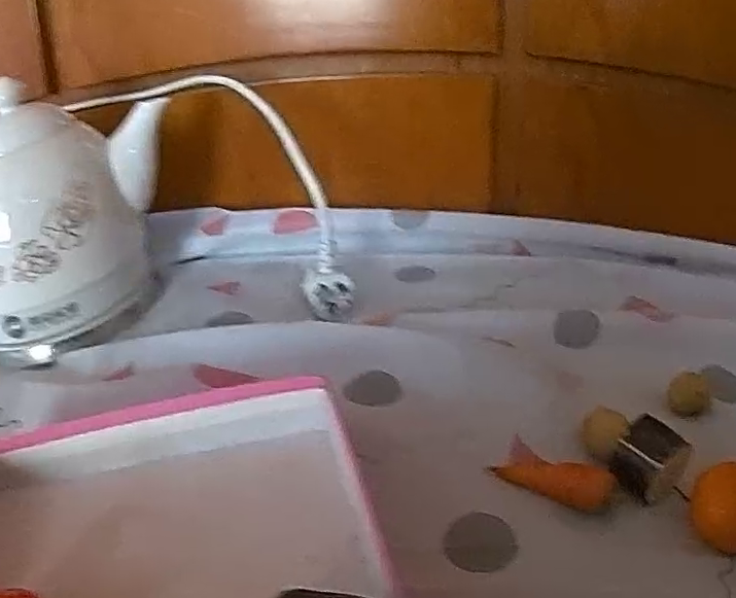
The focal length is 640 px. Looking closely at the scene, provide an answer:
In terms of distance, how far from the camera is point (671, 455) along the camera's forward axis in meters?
0.247

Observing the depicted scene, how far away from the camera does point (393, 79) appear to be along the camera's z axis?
18.86 inches

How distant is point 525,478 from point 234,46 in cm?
39.4

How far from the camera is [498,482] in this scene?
26.9cm

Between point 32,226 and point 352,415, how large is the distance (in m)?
0.237

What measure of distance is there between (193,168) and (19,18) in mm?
226

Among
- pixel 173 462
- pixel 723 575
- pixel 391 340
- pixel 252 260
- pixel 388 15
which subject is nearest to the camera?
pixel 723 575

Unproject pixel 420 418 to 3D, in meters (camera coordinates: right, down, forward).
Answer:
(0.026, 0.059, 0.311)

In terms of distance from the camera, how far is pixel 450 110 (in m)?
0.488

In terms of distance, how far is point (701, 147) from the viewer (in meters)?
0.471

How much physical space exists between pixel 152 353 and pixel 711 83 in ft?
1.526

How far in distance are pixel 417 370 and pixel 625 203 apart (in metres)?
0.275

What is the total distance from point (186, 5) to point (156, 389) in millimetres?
319

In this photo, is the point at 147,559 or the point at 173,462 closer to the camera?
the point at 147,559

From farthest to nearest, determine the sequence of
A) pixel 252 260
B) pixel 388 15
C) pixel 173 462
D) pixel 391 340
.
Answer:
pixel 252 260 → pixel 388 15 → pixel 391 340 → pixel 173 462

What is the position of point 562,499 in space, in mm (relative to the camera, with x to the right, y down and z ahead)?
(85, 84, 255)

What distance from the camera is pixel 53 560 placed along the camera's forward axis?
0.759 ft

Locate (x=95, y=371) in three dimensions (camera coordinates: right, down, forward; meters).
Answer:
(-0.168, 0.037, 0.365)

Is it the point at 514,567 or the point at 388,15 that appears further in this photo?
the point at 388,15

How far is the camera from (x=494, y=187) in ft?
1.681

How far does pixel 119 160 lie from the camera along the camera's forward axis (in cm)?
40.6

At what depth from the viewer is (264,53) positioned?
1.562ft

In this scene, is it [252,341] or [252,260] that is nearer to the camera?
[252,341]
